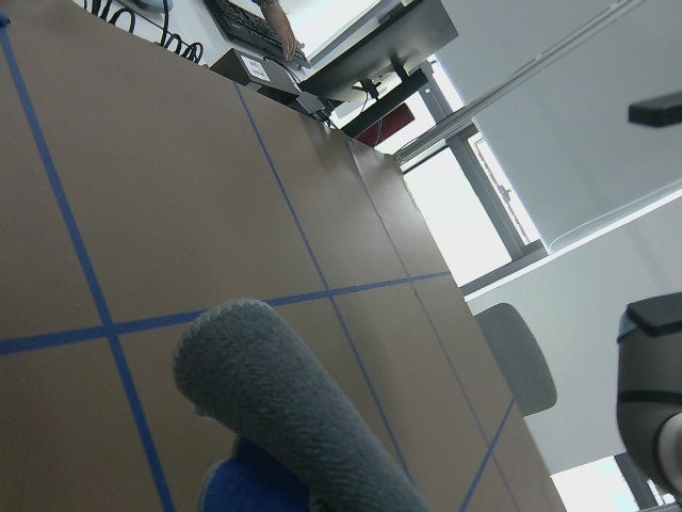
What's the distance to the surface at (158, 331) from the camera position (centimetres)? 44.7
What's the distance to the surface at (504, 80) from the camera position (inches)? 52.8
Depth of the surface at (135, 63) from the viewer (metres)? 0.622
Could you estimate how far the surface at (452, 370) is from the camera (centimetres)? 106.5
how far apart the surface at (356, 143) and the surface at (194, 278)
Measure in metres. 0.852
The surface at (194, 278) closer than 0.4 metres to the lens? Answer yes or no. No
